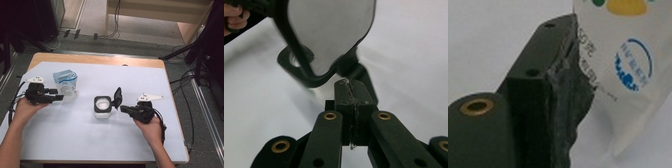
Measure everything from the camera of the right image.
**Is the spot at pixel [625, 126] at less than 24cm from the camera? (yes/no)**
Yes.

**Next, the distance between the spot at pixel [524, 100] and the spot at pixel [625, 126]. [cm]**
Around 7.4cm.

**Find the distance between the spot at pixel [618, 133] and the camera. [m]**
Around 0.149m.

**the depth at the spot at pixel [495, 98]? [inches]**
Around 3.1in.

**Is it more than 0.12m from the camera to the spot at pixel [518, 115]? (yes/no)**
No.

